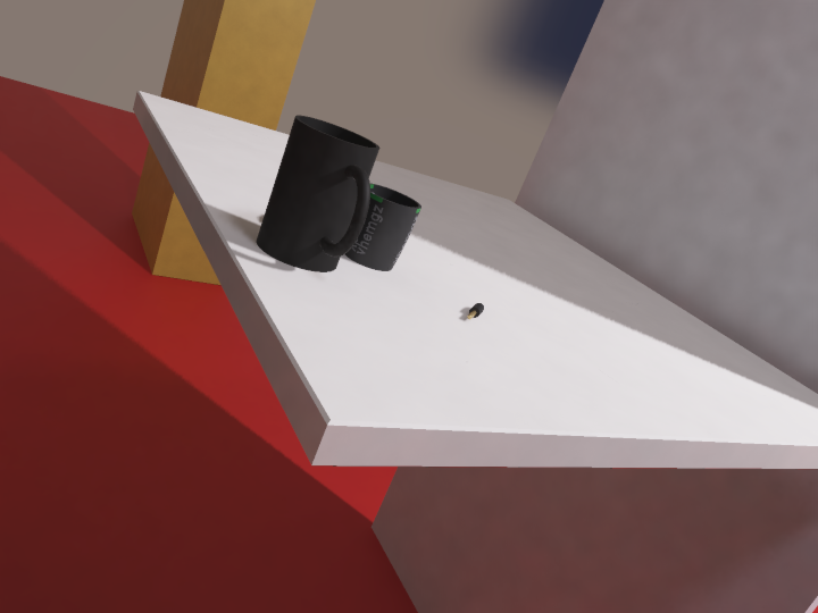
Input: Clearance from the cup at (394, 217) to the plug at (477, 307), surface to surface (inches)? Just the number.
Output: 3.2
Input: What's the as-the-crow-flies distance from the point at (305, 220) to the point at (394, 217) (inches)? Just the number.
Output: 3.6
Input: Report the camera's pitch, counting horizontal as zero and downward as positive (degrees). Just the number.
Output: 19
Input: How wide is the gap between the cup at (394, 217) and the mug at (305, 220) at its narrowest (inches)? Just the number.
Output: 0.7
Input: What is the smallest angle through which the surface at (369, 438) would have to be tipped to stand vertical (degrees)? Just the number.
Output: 0
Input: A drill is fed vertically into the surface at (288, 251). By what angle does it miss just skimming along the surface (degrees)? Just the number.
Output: 0
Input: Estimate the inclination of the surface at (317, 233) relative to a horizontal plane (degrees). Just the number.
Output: 89
